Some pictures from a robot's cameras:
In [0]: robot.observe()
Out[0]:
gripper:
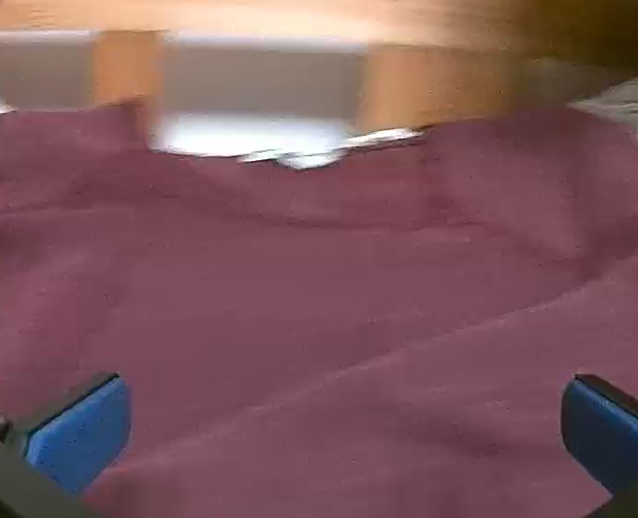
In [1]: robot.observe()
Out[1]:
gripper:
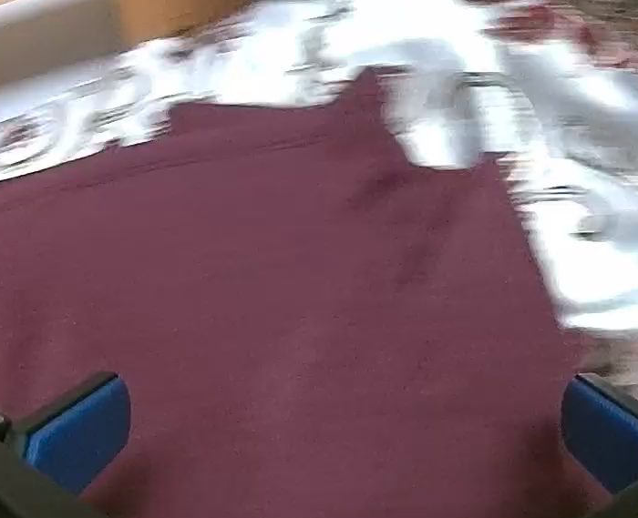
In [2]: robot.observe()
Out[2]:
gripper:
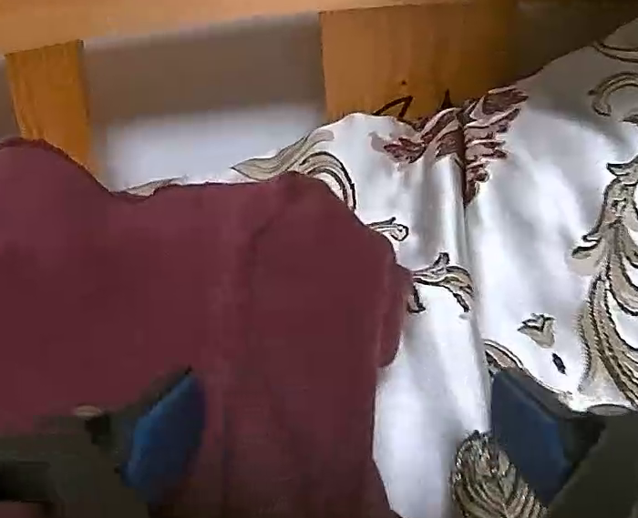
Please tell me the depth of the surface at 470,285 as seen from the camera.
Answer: 9.9 inches
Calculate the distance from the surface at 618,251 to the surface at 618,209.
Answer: 0.7 inches
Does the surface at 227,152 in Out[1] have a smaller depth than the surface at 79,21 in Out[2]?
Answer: yes
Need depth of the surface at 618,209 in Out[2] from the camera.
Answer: 10.0 inches
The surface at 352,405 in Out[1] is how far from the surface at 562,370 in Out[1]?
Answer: 2.7 inches
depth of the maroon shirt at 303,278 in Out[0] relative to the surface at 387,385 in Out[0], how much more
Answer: 2.7 inches
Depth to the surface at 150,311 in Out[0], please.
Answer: 12.1 inches
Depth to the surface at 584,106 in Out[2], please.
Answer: 11.8 inches
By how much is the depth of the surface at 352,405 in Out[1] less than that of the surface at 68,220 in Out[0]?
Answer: 6.2 inches
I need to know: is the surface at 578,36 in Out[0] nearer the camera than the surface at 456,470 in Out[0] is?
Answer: no
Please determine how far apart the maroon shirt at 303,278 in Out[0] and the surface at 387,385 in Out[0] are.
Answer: 3.4 inches
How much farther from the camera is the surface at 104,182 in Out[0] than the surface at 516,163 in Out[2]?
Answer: 3.8 inches
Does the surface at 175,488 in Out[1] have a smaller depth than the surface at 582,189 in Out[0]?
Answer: yes
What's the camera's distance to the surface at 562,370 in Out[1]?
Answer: 6.9 inches
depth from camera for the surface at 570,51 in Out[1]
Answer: 11.2 inches
